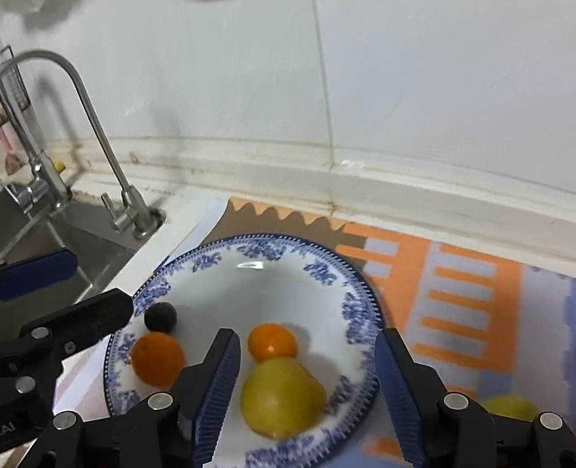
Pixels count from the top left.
> Depth reading at point (x=526, y=69)? Measure in millimeters.
178
> Depth reading at point (x=383, y=72)? Measure in millimeters.
240
> Depth reading at point (x=340, y=124)? Measure in millimeters.
294
> Depth reading at point (x=318, y=163)? Measure in millimeters.
327
> Depth reading at point (x=160, y=430)? Measure in millimeters.
66
> Depth reading at point (x=310, y=238)? Measure in millimeters.
307
